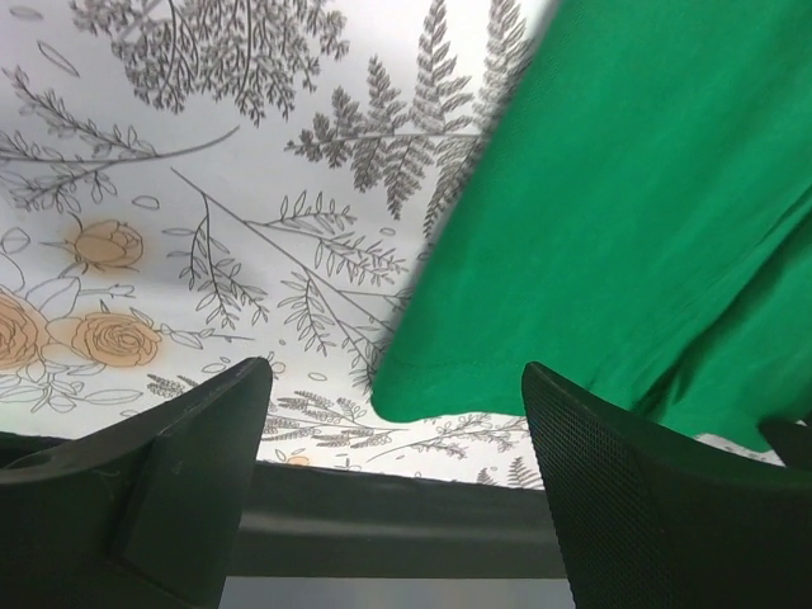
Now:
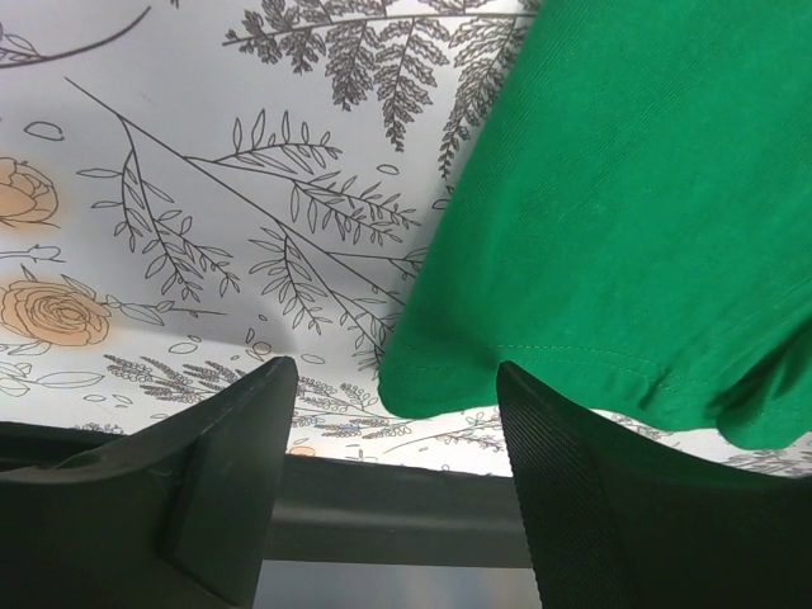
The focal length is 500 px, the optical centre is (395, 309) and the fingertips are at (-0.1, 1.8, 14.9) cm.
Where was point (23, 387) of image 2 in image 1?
[71, 404]
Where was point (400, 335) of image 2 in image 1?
[390, 354]
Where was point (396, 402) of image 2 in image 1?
[387, 410]
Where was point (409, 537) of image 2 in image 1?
[382, 547]
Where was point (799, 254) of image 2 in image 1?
[673, 291]
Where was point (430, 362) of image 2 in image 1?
[415, 374]
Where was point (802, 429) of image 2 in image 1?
[698, 429]
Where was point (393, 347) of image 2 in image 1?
[384, 365]
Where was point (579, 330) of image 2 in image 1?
[525, 350]
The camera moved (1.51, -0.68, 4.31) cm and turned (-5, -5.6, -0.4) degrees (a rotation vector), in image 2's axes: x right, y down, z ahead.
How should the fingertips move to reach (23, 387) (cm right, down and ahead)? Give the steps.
Match in image 1: (71, 404)
Lens distortion: small
Corrected for the turn = (71, 404) rotated by (5, 5.6, 0.4) degrees = (139, 354)
Shift in x = 139 - 23 = 116 px
Pixels from centre = 139 - 395 = -256 px
Depth = (focal length · move right - pixels from centre · move ahead) / shift = (500 · 1.51 - (-256) · 4.31) / 116 = (755 - (-1103.36)) / 116 = 1858.36 / 116 = 16.0 cm
Right of the camera ≈ -12.1 cm
Down from the camera ≈ 2.6 cm
From the fingertips = (right, down, depth) - fingertips = (-12.1, 2.6, 16.0) - (-0.1, 1.8, 14.9) = (-12.0, 0.8, 1.1) cm
Between the fingers? no
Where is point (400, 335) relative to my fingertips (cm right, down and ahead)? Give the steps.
Match in image 1: (390, 354)
Lens distortion: small
Corrected for the turn = (390, 354) rotated by (5, 5.6, 0.4) degrees = (439, 310)
Shift in x = 439 - 400 = 39 px
Pixels from centre = 439 - 395 = 44 px
Depth = (focal length · move right - pixels from centre · move ahead) / shift = (500 · 1.51 - 44 · 4.31) / 39 = (755 - 189.64) / 39 = 565.36 / 39 = 14.5 cm
Right of the camera = (x - centre x) · depth / focal length = (400 - 395) · 14.5 / 500 = 0.1 cm
Down from the camera = (y - centre y) · depth / focal length = (335 - 309) · 14.5 / 500 = 0.8 cm
From the fingertips = (right, down, depth) - fingertips = (0.1, 0.8, 14.5) - (-0.1, 1.8, 14.9) = (0.2, -1.0, -0.4) cm
Between the fingers? maybe
